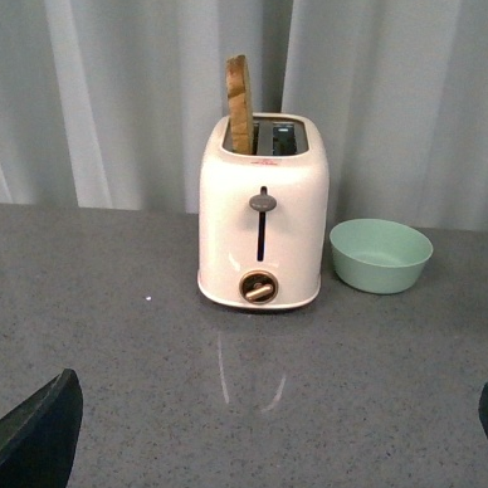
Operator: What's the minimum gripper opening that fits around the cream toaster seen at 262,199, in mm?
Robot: 124 mm
